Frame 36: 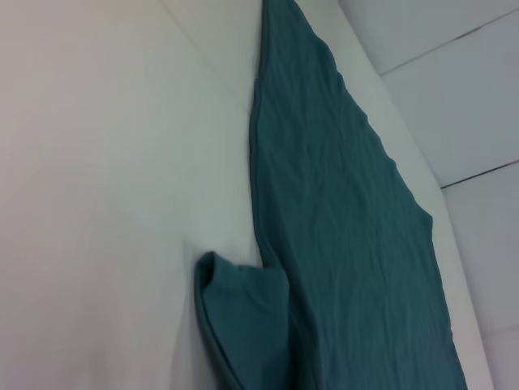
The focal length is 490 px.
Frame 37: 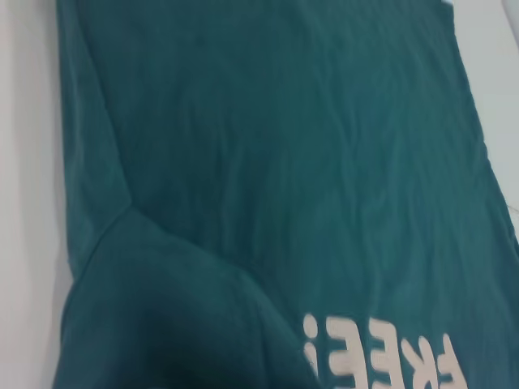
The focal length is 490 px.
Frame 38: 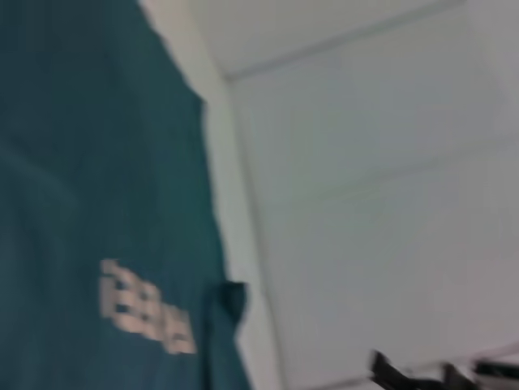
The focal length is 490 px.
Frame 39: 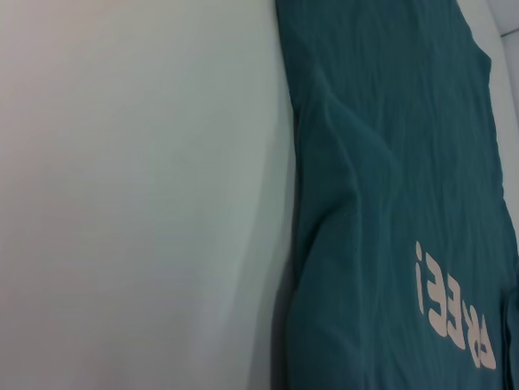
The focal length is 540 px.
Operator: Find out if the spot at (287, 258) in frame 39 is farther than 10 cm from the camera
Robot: Yes.
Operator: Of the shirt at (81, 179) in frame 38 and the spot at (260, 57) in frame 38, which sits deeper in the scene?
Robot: The spot at (260, 57) in frame 38.
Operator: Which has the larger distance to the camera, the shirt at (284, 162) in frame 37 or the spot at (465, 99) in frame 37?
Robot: The spot at (465, 99) in frame 37.
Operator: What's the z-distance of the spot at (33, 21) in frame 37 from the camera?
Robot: 25.6 cm.
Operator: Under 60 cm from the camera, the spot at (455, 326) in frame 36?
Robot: No.
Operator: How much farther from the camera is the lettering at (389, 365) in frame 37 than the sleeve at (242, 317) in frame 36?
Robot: 6.0 cm.
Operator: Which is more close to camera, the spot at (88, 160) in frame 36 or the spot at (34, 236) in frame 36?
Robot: The spot at (34, 236) in frame 36.
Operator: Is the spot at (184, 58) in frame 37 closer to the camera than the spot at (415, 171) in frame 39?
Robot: Yes.
